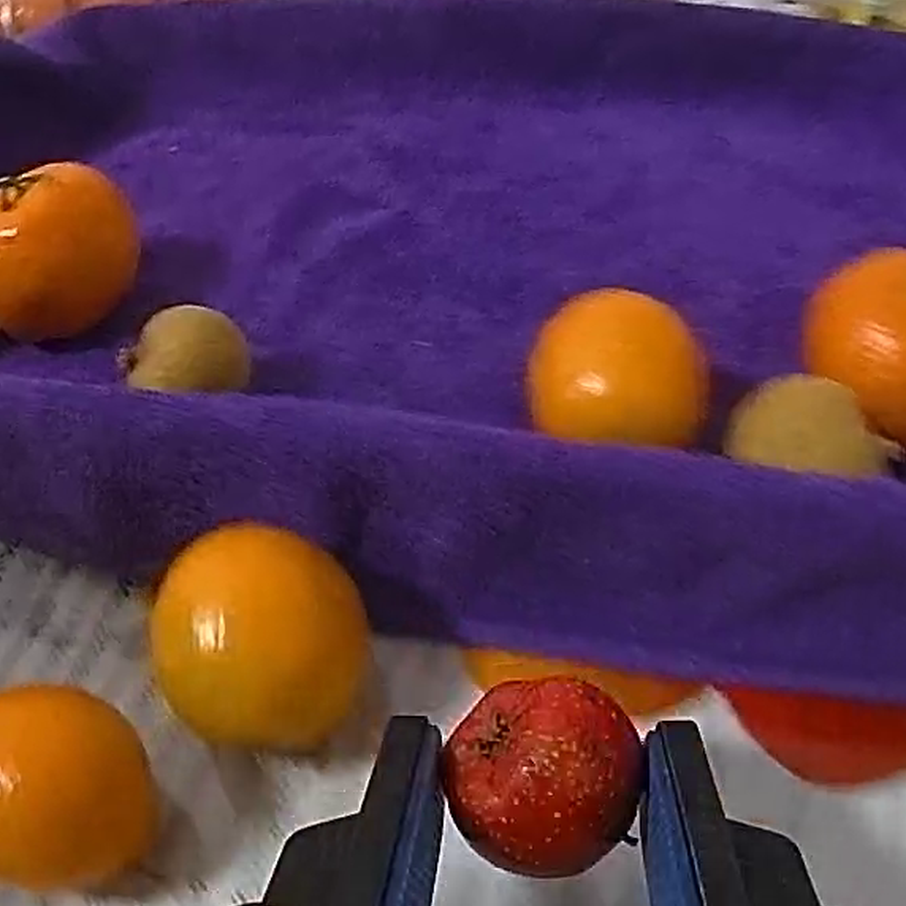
Q: Viewing this photo upside down, on which side of the small red fruit at pixel (544, 764) does the yellow-brown round fruit at pixel (263, 642) appear: right or left?
A: right
Q: If the gripper were directly over the yellow-brown round fruit at pixel (263, 642) but should be over the small red fruit at pixel (544, 764), which way should it shift to correct the error, left or right?
A: right
